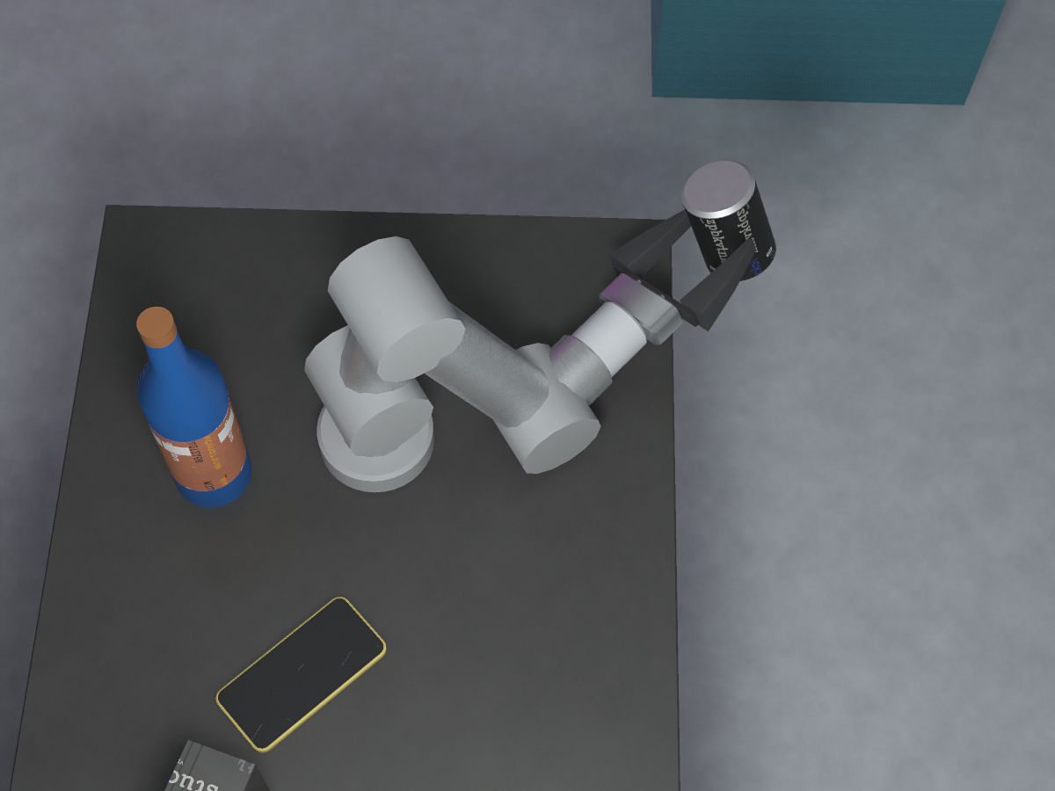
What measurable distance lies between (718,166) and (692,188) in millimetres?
35

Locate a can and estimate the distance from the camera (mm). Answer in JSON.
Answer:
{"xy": [728, 215], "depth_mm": 1608}

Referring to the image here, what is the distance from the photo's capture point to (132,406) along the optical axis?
65.68 inches

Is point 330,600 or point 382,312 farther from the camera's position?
point 330,600

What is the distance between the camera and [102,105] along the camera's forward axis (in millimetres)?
2692

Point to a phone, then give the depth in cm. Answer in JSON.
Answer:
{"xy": [301, 674], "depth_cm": 153.7}

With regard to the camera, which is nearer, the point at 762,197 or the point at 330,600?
the point at 330,600

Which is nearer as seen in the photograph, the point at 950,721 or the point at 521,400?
the point at 521,400

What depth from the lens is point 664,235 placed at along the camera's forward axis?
1674 mm

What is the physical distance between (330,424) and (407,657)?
24.1 centimetres

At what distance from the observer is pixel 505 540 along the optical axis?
1607 millimetres

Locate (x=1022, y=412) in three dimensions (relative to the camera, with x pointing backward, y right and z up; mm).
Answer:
(-2458, 731, -25)

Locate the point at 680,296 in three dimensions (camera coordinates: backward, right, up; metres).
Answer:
(-2.541, 0.233, 0.151)

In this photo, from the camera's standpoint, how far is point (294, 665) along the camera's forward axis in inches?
60.65

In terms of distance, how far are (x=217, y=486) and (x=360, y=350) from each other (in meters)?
0.227

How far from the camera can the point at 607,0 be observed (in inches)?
110.19

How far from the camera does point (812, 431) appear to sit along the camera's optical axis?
244.1 centimetres

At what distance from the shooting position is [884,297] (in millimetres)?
2544

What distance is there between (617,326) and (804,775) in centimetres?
87.9
